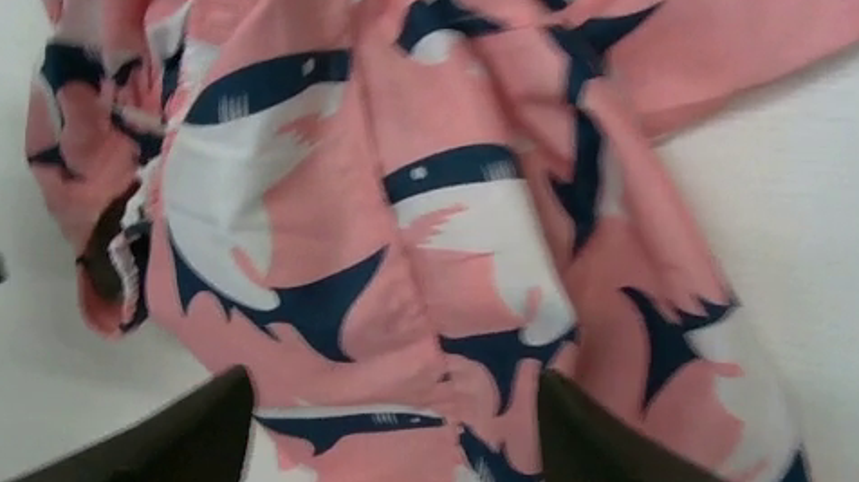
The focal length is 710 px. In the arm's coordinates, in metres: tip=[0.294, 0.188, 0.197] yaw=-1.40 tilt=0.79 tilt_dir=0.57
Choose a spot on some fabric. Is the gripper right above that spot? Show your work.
Fabric: at (356, 100)
Spot straight below the gripper: (517, 298)
Gap right in the image ≈ -0.058 m
Gap up in the image ≈ 0.069 m
Image right, in the arm's axes = (cos(yaw), sin(yaw)) = (cos(-1.40), sin(-1.40)) = (0.170, -0.985)
Image up, in the arm's axes = (-sin(yaw), cos(yaw)) = (0.985, 0.170)
Move = gap right × image right + gap up × image up = -0.058 × (0.170, -0.985) + 0.069 × (0.985, 0.170) = (0.058, 0.069) m
Goal = tip + move = (0.294, 0.188) + (0.058, 0.069) = (0.352, 0.257) m
Length of the move = √(0.058² + 0.069²) = 0.090 m
Lined up (within 0.02 m)? 0.090 ≥ 0.02, so no
